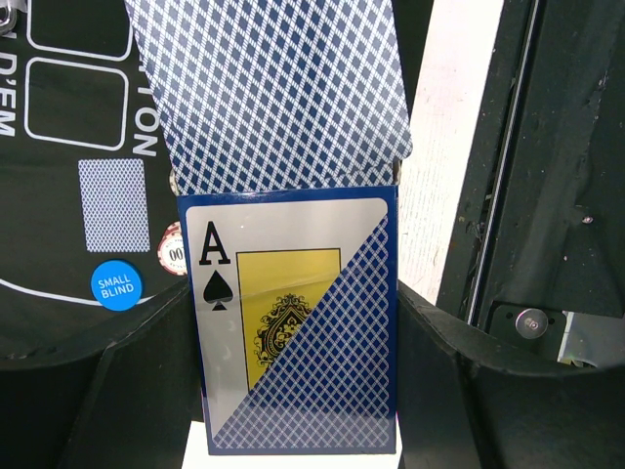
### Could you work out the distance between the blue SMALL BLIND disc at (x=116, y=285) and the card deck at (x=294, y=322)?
313 millimetres

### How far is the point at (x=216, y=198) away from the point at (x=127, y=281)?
303 millimetres

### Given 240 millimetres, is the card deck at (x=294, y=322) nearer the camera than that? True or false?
true

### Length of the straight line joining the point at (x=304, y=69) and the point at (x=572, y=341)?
392 millimetres

